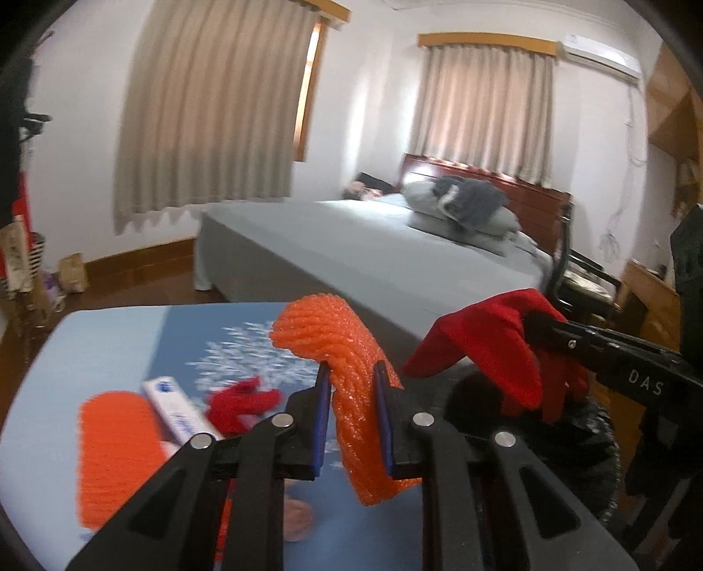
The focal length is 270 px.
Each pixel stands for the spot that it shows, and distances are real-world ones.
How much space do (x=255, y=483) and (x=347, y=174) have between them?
10.163 ft

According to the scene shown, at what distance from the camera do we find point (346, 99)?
228.3 centimetres

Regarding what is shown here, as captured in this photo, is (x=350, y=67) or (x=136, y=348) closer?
(x=136, y=348)

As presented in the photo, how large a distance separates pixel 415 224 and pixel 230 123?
1579mm

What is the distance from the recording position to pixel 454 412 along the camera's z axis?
30.6 cm

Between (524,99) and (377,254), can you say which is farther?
(524,99)

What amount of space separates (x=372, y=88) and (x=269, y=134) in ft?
5.02

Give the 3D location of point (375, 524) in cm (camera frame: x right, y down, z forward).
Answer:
(2.1, 20.0, 17.7)

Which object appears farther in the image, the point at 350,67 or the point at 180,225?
the point at 350,67

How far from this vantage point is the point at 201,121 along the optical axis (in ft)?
4.60

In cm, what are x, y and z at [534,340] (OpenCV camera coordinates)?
(11.3, 2.5, 13.6)

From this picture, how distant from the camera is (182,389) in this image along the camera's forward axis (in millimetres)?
274

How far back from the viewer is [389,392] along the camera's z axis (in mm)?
98

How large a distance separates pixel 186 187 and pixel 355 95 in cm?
202.0

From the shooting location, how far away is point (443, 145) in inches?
87.60

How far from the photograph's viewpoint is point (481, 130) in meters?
1.90

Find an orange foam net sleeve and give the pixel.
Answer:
(334, 352)

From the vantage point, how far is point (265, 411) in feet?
0.83
